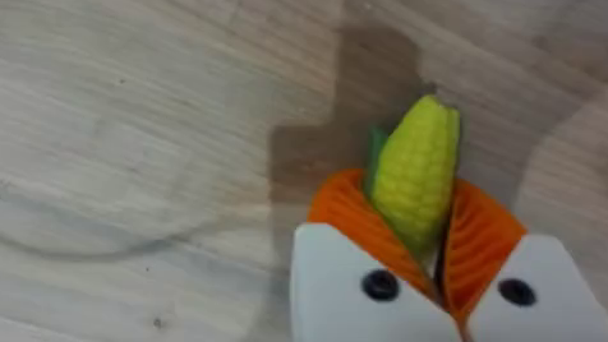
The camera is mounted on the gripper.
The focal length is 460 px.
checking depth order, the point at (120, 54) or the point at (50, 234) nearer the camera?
The point at (120, 54)
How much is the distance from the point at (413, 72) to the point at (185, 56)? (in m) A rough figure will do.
0.06 m
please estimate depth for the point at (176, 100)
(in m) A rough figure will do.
0.13 m
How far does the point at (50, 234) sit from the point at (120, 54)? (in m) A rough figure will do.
0.07 m
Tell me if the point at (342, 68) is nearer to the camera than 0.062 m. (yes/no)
No
